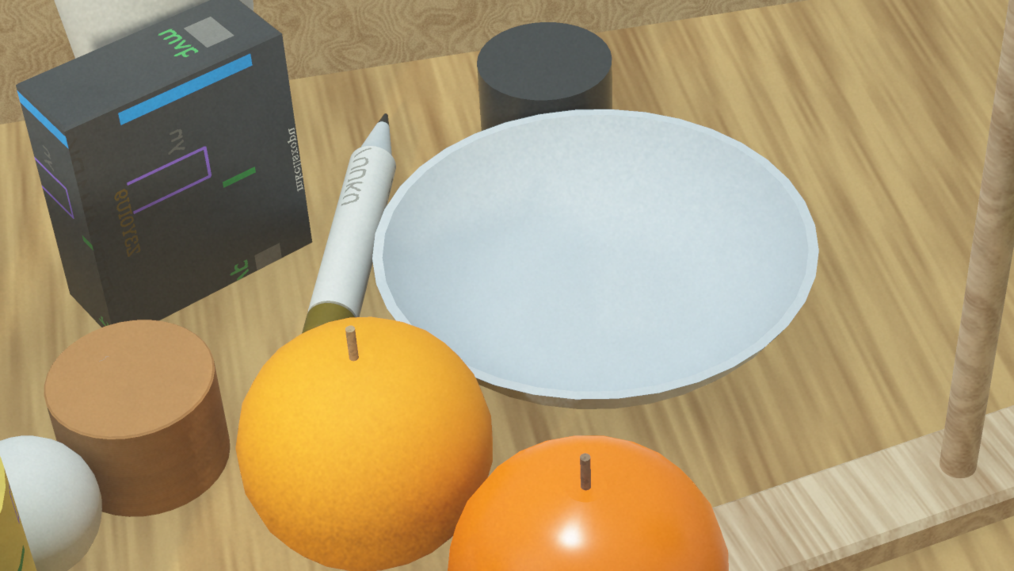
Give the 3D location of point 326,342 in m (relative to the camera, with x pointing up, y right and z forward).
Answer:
(-0.015, -0.047, 0.509)

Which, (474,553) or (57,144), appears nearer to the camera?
(474,553)

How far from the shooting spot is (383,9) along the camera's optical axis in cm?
103.1

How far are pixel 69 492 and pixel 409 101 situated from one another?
23.0 cm

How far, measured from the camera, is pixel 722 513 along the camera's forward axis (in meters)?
0.53

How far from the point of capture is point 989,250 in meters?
0.48

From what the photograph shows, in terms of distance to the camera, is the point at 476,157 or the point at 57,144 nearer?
the point at 57,144

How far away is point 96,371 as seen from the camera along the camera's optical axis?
548 mm

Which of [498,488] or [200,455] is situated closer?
[498,488]

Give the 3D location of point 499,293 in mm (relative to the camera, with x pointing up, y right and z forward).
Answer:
(-2, -2, 608)

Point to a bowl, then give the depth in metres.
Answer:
(597, 256), 0.619 metres

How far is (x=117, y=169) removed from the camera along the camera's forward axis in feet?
1.86

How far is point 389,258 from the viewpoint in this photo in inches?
23.16

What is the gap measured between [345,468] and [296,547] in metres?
0.03

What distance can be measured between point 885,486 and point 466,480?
11.7cm

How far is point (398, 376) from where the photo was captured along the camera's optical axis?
499 millimetres

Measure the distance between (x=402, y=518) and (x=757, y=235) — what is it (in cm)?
16.9

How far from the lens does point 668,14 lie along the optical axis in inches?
42.16

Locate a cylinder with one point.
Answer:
(141,414)
